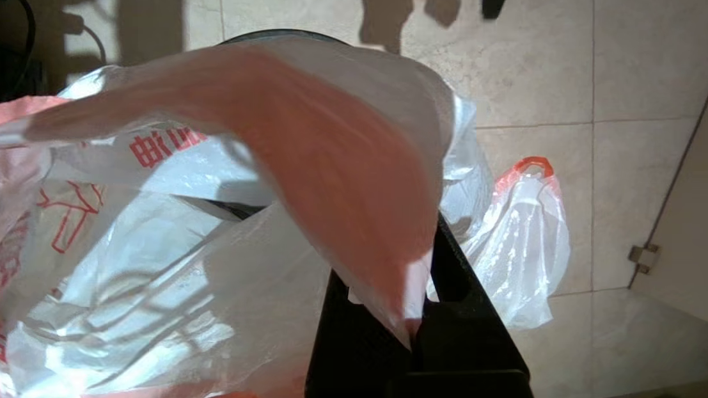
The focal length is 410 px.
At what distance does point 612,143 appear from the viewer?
71.1 cm

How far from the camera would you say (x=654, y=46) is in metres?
0.704

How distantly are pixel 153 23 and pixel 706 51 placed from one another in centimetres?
93.8

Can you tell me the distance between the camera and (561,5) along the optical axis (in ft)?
2.193

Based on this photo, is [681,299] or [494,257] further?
[681,299]

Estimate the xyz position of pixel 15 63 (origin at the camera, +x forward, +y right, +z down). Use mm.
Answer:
(465, -393, -158)

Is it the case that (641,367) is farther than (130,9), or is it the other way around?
(641,367)

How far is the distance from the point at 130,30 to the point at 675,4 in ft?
2.965

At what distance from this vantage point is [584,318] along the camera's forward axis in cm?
72.7

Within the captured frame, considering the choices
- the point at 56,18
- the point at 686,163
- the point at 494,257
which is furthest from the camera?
the point at 686,163

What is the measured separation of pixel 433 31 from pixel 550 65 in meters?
0.214

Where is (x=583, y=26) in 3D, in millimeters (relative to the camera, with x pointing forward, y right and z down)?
(680, 391, -294)

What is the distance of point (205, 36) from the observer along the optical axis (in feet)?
1.924

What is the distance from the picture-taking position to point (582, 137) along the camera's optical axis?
0.703 metres

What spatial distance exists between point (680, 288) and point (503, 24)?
520mm

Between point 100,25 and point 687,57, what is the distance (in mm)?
969

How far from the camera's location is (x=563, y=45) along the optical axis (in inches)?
26.73

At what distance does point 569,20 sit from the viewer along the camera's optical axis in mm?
675

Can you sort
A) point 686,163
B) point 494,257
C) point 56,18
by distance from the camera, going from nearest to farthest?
point 494,257, point 56,18, point 686,163

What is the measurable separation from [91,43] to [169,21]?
0.367 ft

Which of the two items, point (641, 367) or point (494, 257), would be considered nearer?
point (494, 257)

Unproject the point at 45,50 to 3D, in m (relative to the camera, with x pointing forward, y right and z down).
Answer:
(0.555, -0.428, -0.206)

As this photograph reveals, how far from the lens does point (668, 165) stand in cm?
72.9
